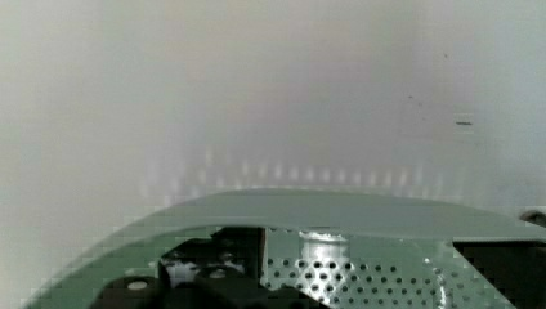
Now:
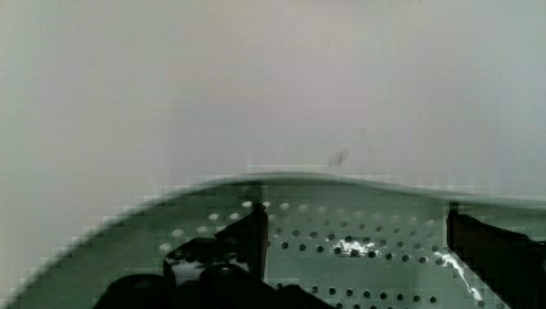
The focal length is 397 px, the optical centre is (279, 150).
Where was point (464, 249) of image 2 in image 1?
moved
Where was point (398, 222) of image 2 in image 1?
out of view
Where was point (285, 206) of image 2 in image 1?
out of view
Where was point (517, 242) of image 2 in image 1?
on the gripper
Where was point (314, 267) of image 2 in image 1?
out of view
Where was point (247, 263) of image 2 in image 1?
on the gripper
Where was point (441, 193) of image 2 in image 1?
out of view
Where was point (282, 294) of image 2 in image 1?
on the gripper
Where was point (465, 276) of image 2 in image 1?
out of view
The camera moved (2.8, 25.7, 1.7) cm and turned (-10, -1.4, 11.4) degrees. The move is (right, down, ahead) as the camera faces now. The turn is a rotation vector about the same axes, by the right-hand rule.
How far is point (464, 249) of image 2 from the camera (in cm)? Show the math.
In image 1: it moved, so can't triangulate
Depth ≈ 15.6 cm
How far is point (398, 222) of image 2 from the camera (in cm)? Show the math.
In image 1: out of view, so can't triangulate
Depth ≈ 18.6 cm
